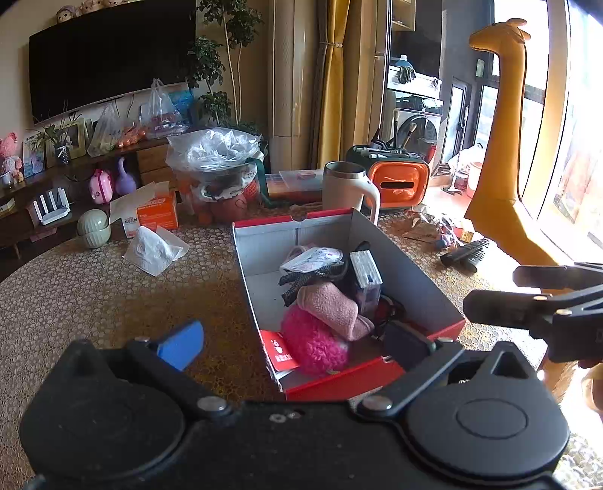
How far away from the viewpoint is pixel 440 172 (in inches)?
90.29

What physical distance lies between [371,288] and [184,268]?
33.7cm

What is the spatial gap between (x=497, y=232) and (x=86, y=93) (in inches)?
86.50

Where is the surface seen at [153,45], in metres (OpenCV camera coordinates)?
(-0.849, -1.267, 1.157)

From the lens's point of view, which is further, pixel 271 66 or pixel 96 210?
pixel 271 66

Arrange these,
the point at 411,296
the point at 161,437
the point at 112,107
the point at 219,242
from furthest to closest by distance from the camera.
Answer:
the point at 112,107 > the point at 219,242 > the point at 411,296 > the point at 161,437

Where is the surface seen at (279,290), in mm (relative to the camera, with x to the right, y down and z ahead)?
(-25, 49, 429)

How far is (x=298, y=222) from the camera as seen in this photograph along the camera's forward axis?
0.42 meters

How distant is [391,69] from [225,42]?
1.03m

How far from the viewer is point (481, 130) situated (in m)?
2.12

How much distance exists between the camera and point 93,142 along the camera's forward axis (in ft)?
3.76

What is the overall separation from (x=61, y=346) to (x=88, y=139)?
1625mm

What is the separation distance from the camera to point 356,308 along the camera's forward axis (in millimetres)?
281

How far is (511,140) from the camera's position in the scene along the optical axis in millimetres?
683

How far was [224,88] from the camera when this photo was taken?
4.874 feet

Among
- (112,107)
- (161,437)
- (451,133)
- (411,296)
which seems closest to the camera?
(161,437)

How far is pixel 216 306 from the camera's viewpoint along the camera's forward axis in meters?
0.41

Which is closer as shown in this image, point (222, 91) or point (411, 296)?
point (411, 296)

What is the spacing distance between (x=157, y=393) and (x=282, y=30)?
1807 millimetres

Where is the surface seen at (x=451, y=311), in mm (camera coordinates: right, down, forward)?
(171, 58, 275)

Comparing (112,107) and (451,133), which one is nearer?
(112,107)

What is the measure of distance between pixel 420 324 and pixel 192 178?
0.49 meters

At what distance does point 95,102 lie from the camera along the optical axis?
1.19m
